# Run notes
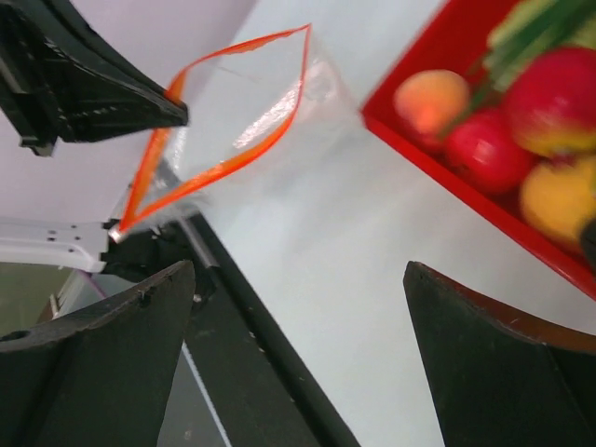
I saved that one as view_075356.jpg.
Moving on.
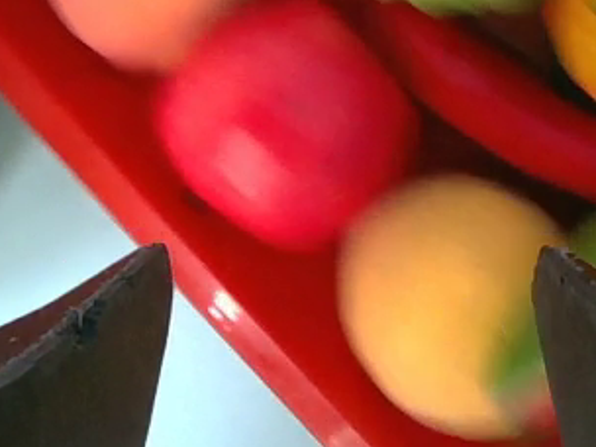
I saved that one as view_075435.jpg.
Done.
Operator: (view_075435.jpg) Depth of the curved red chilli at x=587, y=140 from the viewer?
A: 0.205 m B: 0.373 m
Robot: A
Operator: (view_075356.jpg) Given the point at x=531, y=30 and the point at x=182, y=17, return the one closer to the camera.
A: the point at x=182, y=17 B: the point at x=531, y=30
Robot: B
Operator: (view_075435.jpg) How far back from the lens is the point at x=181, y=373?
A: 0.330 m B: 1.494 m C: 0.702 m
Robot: A
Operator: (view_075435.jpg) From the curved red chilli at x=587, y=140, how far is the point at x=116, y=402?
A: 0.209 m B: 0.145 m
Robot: B
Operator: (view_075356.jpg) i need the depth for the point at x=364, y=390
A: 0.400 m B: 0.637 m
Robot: A
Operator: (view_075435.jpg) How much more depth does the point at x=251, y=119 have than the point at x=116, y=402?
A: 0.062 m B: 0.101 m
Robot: B
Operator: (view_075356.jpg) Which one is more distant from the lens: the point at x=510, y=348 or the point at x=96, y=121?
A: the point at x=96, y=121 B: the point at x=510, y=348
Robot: A
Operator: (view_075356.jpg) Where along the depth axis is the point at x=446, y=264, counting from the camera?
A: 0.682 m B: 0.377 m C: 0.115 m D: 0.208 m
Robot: B
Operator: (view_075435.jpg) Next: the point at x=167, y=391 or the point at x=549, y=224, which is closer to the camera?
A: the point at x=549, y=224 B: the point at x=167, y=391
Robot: A
